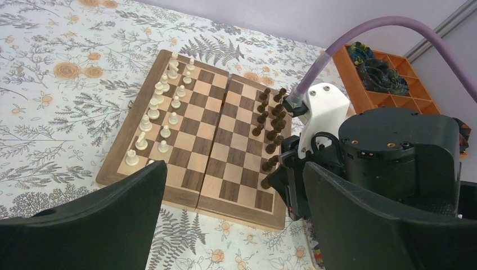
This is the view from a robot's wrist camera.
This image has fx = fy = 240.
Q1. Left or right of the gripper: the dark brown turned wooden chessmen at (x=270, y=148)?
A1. Right.

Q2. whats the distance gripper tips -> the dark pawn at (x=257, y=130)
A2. 29.6 cm.

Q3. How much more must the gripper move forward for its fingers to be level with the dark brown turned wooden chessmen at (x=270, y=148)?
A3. 18.1 cm.

